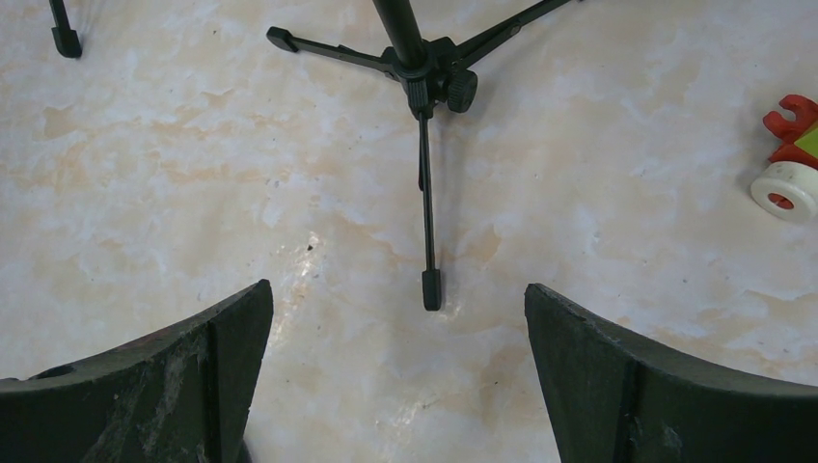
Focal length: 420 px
**how far to the multicoloured toy-brick car @ (x=785, y=187) from the fingertips
I need it in centimeters.**
About 17.5cm

**fingertips to the tripod stand @ (x=427, y=65), forward component along the approach axis only in centimeters?**
About 11.7cm

**How far do I need to slide sideways to line up with the tripod stand @ (x=427, y=65) in centimeters?**
1.3cm right

